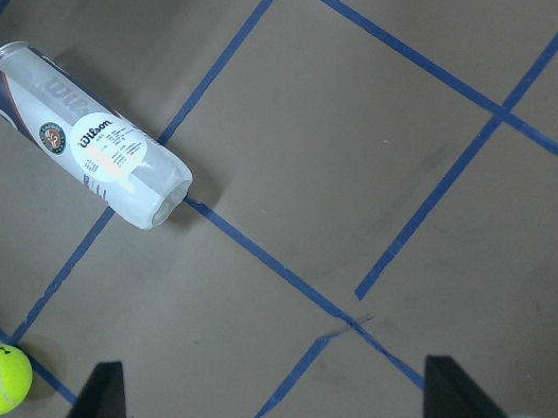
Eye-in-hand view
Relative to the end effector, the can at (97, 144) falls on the left.
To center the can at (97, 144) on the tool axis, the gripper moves 13 cm to the left and 7 cm up.
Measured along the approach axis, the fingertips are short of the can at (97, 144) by 28 cm.
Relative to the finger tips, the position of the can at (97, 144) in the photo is higher.
